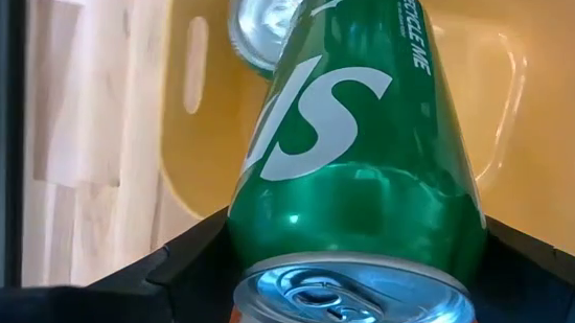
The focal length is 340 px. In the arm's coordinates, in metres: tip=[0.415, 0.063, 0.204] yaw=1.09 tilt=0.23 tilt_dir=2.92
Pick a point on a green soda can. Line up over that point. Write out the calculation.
Green soda can: pixel (358, 226)
Where the gripper would land: (348, 219)
Error right in the image ≈ 0.001 m
Error up in the image ≈ 0.012 m (measured parallel to the ground, though from here the point appears below the landing spot)
Image right, in the arm's axes = (cos(yaw), sin(yaw)) = (cos(1.09), sin(1.09)) = (0.462, 0.887)
Image up, in the arm's axes = (-sin(yaw), cos(yaw)) = (-0.887, 0.462)
Move = error right · image right + error up · image up = 0.001 · (0.462, 0.887) + 0.012 · (-0.887, 0.462) = (-0.010, 0.006) m
New position = tip + move = (0.415, 0.063) + (-0.010, 0.006) = (0.405, 0.069) m
Length of the move = √((-0.010)² + 0.006²) = 0.012 m
Lined up already (within 0.02 m)? 0.012 < 0.02, so yes
